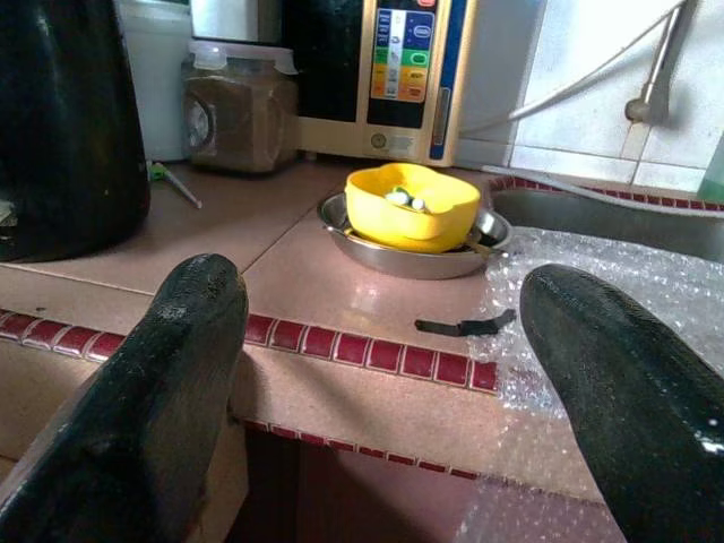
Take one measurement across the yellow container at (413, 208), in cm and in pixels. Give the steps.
Actual size ≈ 10.1 cm
Edge pixels: (345, 191), (472, 223)
Apparent size = √((472 - 345)² + (223 - 191)²) = 131 px
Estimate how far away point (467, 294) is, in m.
0.321
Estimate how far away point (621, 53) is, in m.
0.633
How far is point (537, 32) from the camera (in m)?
0.652
